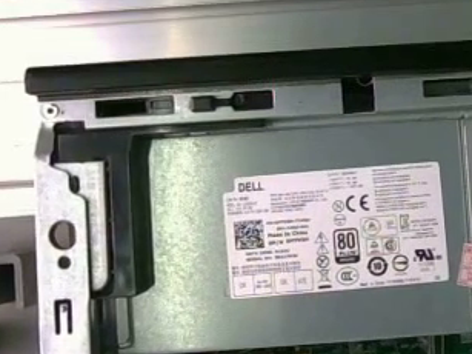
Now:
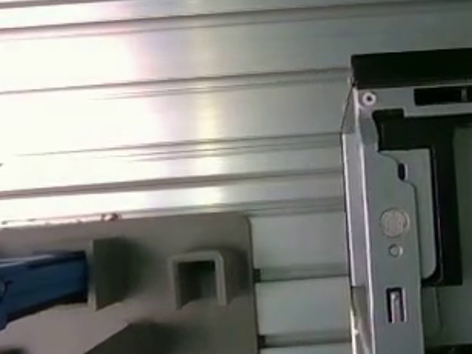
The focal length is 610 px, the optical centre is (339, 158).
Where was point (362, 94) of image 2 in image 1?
[42, 106]
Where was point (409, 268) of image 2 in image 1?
[79, 280]
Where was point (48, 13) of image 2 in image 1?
out of view
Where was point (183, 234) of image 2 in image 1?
[4, 236]
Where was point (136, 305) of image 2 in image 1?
out of view
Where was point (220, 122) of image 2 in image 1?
hidden
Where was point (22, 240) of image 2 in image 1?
out of view
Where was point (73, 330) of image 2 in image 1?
out of view
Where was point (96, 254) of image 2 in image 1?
out of view
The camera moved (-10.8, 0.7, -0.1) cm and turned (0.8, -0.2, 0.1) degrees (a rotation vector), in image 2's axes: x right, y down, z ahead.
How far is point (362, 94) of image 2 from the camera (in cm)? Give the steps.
Same point in image 1: (42, 106)
Lens distortion: small
Corrected for the turn = (42, 106) rotated by (-0.8, 0.2, -0.1) degrees = (45, 115)
Shift in x = 45 - 362 = -317 px
Pixels from centre = 45 - 339 = -294 px
Depth = (focal length * move right - pixels from centre * move ahead) / shift = (610 * (-10.8) - (-294) * (-0.1)) / (-317) = (-6588 - 29.4) / (-317) = -6617.4 / (-317) = 20.9 cm
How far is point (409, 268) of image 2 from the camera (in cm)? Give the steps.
Same point in image 1: (79, 280)
Lens distortion: small
Corrected for the turn = (79, 280) rotated by (-0.8, 0.2, -0.1) degrees = (81, 289)
Shift in x = 81 - 409 = -328 px
Pixels from centre = 81 - 339 = -258 px
Depth = (focal length * move right - pixels from centre * move ahead) / shift = (610 * (-10.8) - (-258) * (-0.1)) / (-328) = (-6588 - 25.8) / (-328) = -6613.8 / (-328) = 20.2 cm
